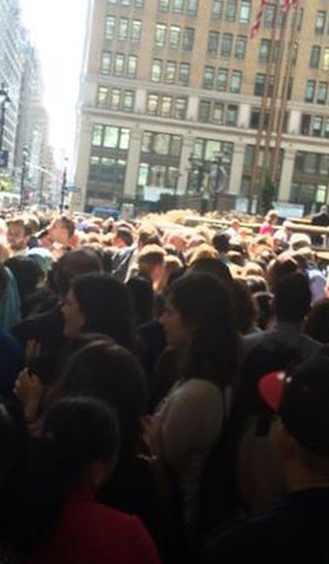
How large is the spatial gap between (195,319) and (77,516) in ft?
6.36

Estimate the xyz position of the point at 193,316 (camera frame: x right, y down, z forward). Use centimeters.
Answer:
(13, 16, 434)

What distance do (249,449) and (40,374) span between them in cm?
123

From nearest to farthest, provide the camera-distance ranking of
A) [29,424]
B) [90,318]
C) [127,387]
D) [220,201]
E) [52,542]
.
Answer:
[52,542], [127,387], [29,424], [90,318], [220,201]

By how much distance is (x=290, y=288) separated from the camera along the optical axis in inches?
218

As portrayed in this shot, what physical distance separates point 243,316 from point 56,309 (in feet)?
4.06

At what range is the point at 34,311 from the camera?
6.27 m

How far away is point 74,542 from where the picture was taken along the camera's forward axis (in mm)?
2438

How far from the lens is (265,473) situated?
379 centimetres

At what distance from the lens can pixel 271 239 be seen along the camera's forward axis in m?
14.3

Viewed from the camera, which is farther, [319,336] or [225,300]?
[319,336]

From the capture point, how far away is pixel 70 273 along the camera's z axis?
6268mm

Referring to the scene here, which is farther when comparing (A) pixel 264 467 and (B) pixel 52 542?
(A) pixel 264 467

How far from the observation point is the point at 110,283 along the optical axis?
4.75 m

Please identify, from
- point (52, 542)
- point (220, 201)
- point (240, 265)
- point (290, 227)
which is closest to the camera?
point (52, 542)

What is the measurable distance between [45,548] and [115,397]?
884 mm

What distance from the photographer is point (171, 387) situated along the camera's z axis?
4836 mm

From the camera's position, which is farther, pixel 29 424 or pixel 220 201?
pixel 220 201

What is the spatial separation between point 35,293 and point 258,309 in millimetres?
1655

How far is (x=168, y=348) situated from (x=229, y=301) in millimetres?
586

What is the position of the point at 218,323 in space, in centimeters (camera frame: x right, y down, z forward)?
(25, 19, 432)

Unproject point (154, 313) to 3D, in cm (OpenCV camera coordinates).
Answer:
(-7, 23, 675)

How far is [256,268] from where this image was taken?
8241 mm
